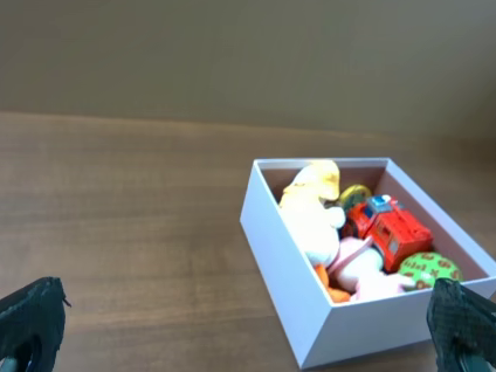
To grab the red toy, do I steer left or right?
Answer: right
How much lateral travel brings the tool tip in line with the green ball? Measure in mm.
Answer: right by 173 mm
